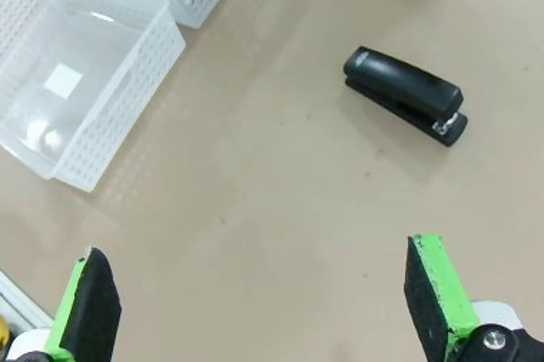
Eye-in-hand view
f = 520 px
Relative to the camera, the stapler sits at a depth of 0.427 m.
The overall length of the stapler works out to 0.119 m.
